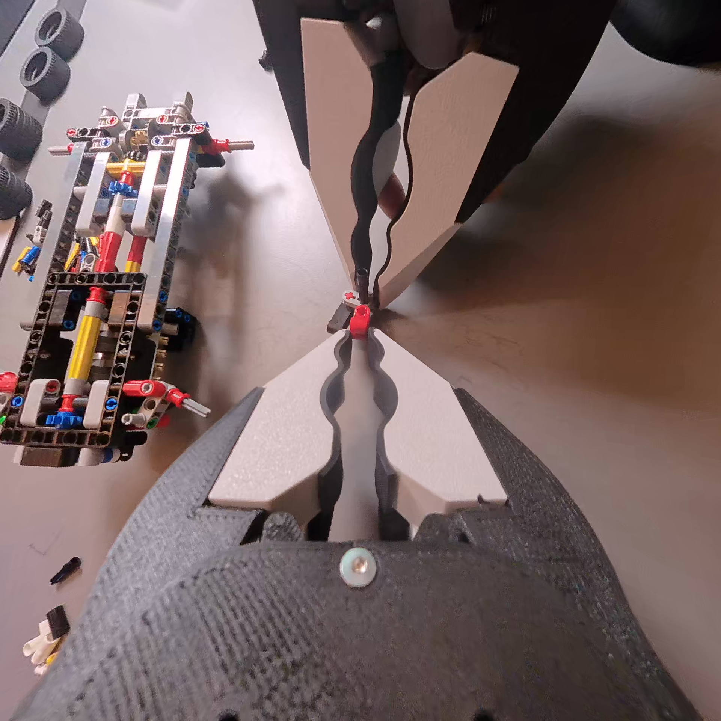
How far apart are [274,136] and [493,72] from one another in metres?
0.18

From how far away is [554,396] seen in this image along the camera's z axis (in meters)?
0.14

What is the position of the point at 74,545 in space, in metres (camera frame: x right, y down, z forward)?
(-0.186, 0.121, 0.197)

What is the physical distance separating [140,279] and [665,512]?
0.859 feet

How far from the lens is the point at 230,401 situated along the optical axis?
0.603ft

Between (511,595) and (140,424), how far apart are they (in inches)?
6.40

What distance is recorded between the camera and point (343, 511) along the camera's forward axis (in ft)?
0.51

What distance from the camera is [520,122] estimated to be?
8.2 cm

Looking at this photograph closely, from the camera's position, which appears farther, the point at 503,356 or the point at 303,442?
the point at 503,356

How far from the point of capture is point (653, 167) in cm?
14.2

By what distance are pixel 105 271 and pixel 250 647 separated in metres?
0.19

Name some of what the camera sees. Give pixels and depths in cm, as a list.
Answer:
- chassis (105, 281): 15.8 cm
- red connector (359, 320): 14.4 cm

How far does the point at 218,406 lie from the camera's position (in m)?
0.18

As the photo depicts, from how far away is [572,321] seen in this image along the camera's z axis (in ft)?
0.46

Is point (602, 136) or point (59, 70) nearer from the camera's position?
point (602, 136)

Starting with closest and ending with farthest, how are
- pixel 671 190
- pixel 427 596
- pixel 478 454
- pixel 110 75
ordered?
1. pixel 427 596
2. pixel 478 454
3. pixel 671 190
4. pixel 110 75

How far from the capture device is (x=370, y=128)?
0.10 meters

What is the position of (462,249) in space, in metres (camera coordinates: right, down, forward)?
(0.054, -0.059, 0.161)
